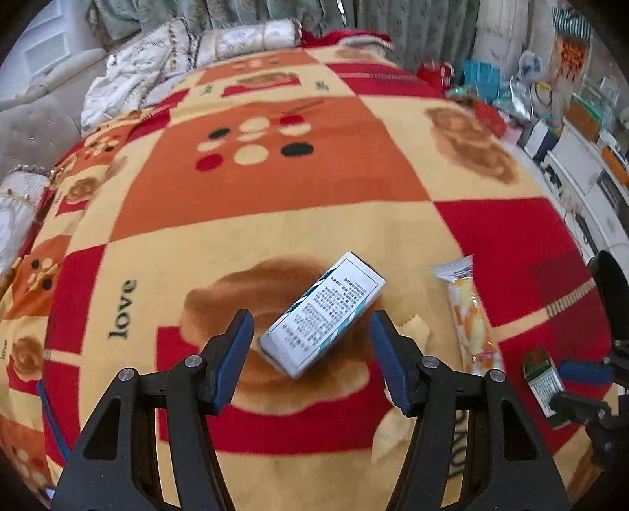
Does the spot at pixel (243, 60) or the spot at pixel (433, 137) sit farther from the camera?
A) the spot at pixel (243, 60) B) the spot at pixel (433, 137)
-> A
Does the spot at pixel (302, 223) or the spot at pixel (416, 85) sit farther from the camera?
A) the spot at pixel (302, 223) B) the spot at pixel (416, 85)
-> B
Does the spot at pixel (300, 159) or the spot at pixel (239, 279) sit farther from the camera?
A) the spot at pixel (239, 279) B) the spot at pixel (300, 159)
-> B
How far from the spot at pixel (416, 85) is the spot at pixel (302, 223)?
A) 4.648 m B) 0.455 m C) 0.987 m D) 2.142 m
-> B
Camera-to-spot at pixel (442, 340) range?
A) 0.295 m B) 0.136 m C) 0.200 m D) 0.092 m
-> B
